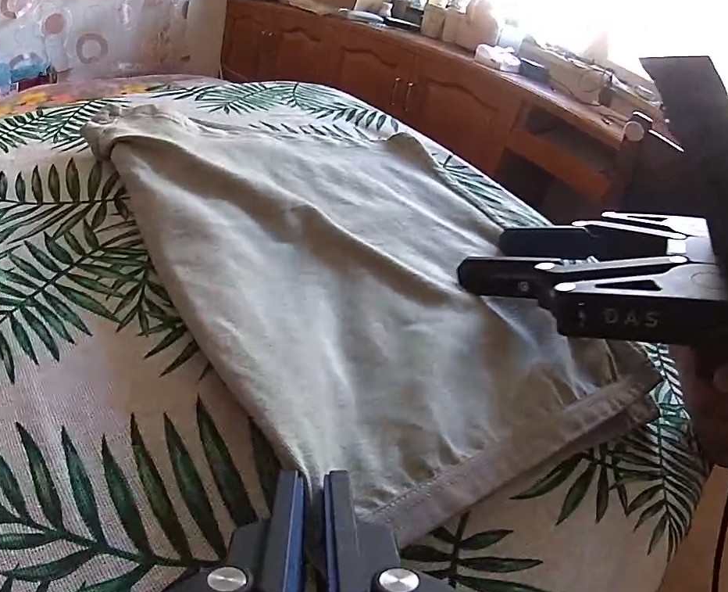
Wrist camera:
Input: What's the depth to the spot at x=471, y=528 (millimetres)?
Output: Approx. 133 mm.
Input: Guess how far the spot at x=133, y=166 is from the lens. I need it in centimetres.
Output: Approx. 21.0 cm.
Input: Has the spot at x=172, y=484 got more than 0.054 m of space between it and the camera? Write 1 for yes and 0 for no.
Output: 1
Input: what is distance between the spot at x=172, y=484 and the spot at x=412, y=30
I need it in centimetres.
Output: Approx. 179.1 cm.
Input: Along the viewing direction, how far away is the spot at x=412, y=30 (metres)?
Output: Approx. 1.571 m.
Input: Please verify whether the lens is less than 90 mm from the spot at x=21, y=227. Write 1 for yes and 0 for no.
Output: 0
